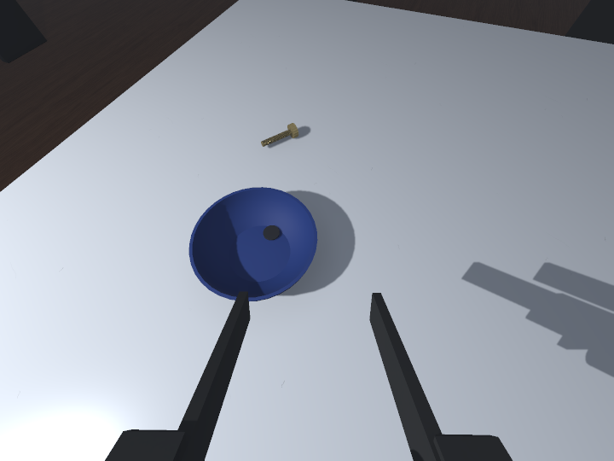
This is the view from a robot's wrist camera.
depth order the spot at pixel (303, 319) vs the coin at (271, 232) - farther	The coin at (271, 232)
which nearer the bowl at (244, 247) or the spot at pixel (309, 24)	The bowl at (244, 247)
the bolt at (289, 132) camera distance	0.36 meters
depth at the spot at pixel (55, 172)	0.35 meters
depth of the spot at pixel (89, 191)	0.33 meters
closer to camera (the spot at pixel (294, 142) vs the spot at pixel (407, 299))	The spot at pixel (407, 299)
